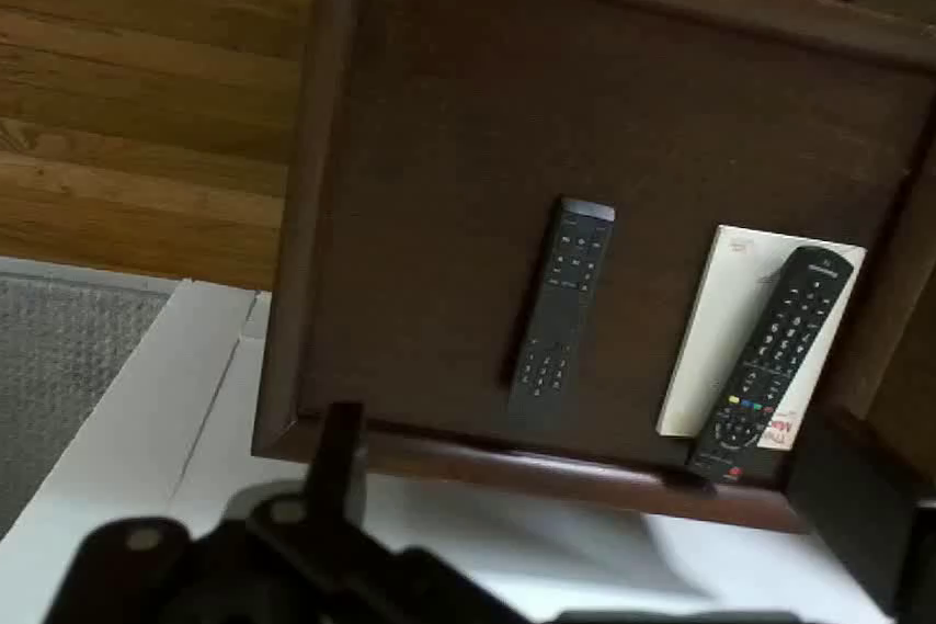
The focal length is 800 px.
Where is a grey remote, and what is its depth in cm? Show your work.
Pixel: (561, 306)
Edge pixels: (527, 299), (584, 315)
Size in the image = √((584 − 527)² + (315 − 299)²) = 59 px
Actual size ≈ 4.8 cm
Distance = focal length × actual size / size in the image = 800 × 4.8 / 59 = 65.1 cm
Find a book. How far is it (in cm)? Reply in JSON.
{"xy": [715, 322], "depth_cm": 66.2}
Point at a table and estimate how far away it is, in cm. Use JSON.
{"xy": [421, 212], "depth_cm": 61.8}
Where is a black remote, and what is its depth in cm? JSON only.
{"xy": [768, 360], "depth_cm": 65.0}
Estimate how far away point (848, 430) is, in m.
0.143
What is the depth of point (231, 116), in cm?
126.6
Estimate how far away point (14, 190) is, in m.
1.292
